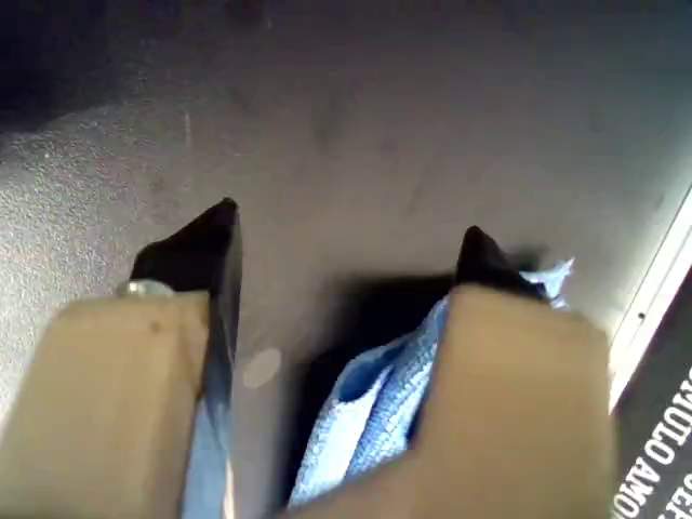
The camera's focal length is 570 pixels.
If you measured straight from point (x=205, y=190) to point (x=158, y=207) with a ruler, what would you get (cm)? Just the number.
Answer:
1.0
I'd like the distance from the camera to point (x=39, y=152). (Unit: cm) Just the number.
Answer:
8.9
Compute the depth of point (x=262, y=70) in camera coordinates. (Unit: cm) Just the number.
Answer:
10.5
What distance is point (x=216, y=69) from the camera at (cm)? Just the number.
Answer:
9.9
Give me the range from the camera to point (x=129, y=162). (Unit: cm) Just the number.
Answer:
9.8
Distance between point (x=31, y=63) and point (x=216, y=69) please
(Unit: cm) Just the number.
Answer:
3.0
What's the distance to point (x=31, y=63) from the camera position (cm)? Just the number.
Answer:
8.3
